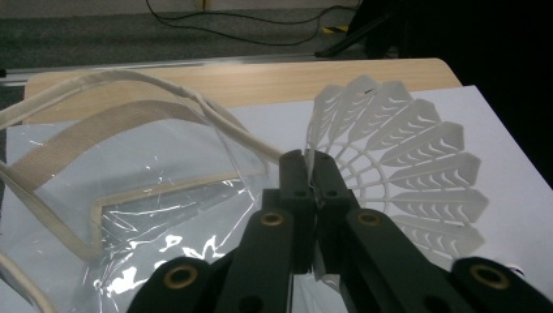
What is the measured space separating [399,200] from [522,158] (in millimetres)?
552

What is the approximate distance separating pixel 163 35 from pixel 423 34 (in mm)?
1234

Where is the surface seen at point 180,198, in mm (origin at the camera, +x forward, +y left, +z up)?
(336, 114, -50)

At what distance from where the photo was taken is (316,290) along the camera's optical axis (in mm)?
328

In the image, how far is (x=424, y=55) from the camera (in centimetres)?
137.3

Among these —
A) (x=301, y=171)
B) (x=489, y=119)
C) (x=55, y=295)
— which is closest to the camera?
(x=301, y=171)

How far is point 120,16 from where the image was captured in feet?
4.294

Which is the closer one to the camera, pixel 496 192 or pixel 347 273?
pixel 347 273

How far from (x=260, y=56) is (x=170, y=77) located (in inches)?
41.43

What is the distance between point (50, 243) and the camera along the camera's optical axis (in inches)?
11.20

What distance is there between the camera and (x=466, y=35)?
1.118 metres

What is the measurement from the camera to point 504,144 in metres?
0.540

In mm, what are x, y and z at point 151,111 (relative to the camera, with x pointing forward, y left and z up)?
(256, 113, 41)

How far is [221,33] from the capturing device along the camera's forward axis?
4.677 feet

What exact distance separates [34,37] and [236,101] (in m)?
1.245

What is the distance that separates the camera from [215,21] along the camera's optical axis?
4.763ft

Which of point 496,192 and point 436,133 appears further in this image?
point 496,192
